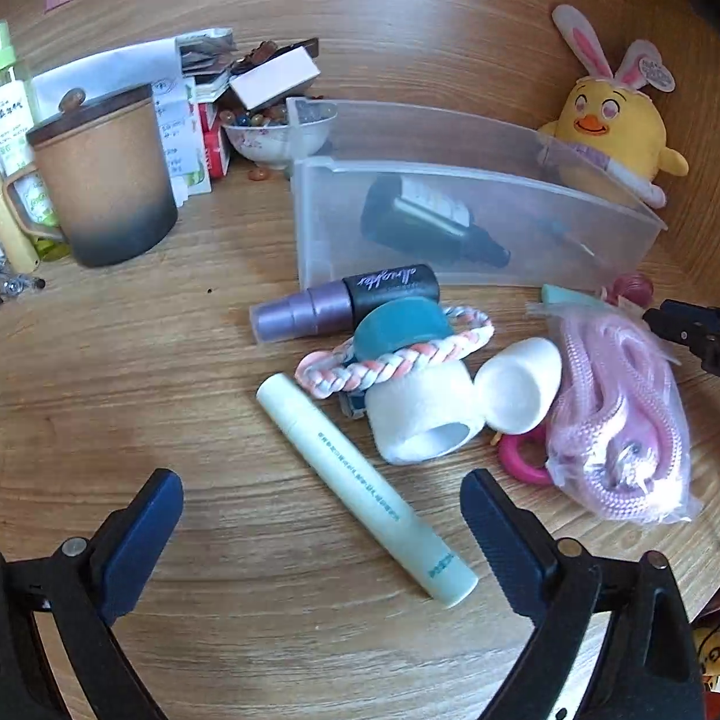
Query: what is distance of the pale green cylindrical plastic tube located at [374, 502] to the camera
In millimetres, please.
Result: 112 mm.
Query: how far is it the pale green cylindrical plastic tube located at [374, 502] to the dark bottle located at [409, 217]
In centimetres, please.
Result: They're about 12.6 cm apart.
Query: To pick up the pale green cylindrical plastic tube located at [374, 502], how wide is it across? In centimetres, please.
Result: I'd put it at 1.6 cm.
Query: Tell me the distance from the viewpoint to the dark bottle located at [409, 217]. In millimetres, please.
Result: I'd estimate 153 mm.
